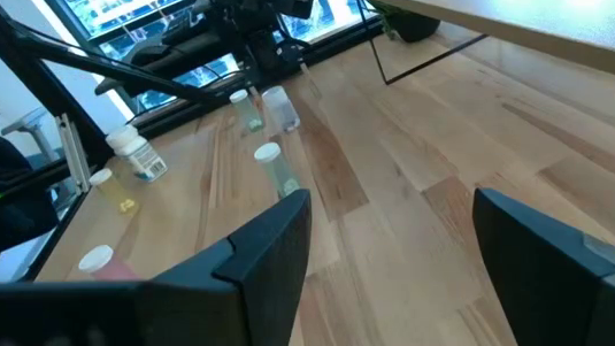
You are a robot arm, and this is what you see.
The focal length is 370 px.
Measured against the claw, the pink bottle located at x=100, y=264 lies left.
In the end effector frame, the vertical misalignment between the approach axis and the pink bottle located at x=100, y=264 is 159 millimetres down.
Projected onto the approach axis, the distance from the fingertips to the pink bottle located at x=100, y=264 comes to 167 millimetres.
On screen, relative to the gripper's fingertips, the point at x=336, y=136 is higher.
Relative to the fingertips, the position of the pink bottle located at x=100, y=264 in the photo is lower.
